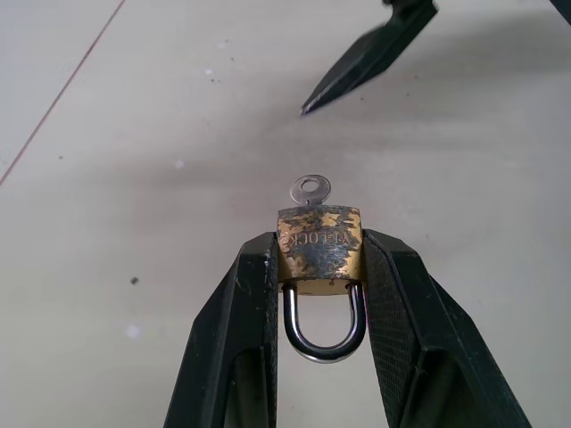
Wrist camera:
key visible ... Yes.
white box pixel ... Not in the image.
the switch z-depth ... Not visible.
